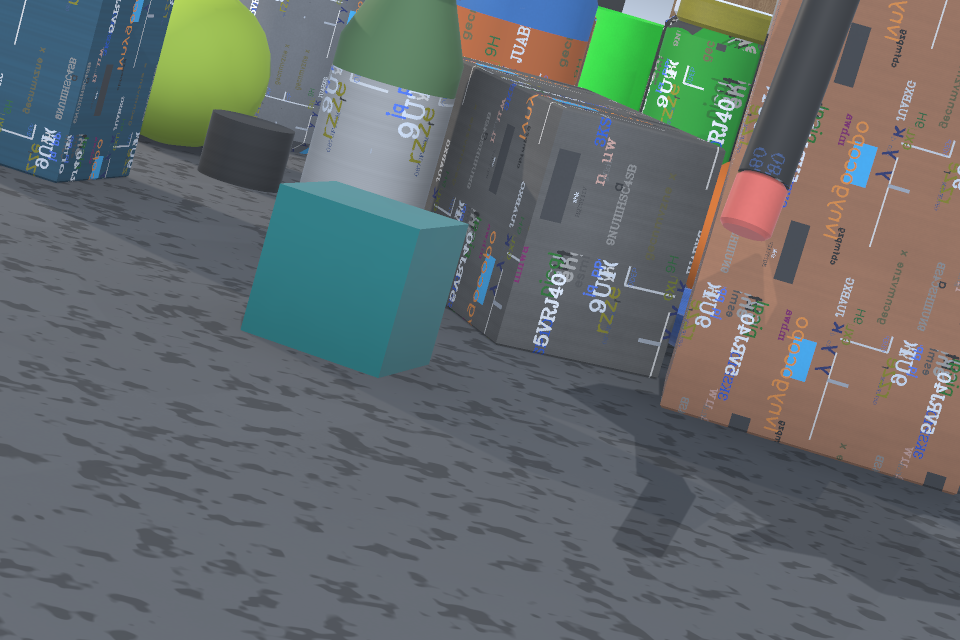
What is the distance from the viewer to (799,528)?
0.641 m

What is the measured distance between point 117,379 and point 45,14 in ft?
0.980

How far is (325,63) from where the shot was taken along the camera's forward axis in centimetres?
114.3

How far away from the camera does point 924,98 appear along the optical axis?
737 mm

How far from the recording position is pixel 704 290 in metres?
0.752

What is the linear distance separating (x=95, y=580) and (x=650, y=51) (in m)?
1.041

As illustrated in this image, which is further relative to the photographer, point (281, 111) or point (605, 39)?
point (605, 39)

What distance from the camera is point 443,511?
1.806ft

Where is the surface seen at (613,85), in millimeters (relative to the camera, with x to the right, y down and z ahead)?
(79, -139, 1434)

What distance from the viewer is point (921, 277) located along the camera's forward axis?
2.442 ft

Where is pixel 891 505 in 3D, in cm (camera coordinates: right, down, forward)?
(12.1, 5.4, 70.8)

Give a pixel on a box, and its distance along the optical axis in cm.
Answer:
(570, 218), 78.3 cm

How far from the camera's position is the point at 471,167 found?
837mm

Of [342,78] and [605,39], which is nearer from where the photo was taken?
[342,78]

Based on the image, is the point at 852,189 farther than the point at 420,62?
No

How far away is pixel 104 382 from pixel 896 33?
0.286m

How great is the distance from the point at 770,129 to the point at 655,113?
73.9 centimetres

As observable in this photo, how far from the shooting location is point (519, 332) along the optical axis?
787 mm
